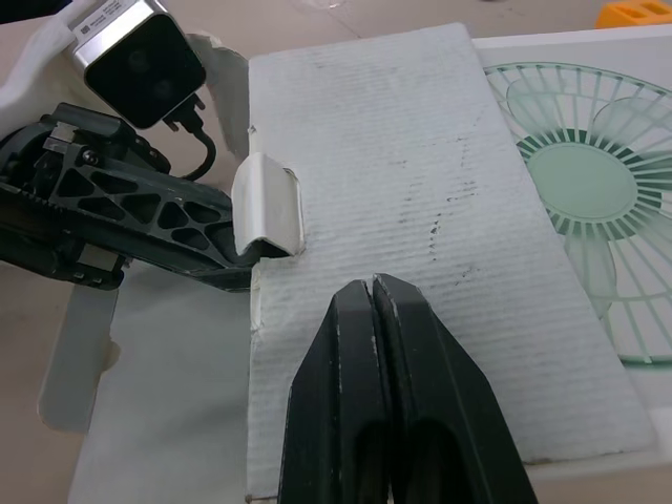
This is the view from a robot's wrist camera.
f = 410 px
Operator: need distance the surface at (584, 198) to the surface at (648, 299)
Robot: Approx. 3.4cm
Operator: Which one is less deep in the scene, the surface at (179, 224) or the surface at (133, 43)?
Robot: The surface at (179, 224)
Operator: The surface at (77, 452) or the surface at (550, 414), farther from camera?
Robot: The surface at (77, 452)
